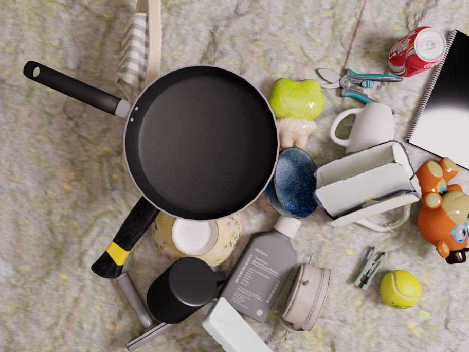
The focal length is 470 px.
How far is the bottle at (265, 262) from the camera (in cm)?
77.3
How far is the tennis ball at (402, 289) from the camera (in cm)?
79.4
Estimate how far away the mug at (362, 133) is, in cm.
76.7
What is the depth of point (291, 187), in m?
0.72
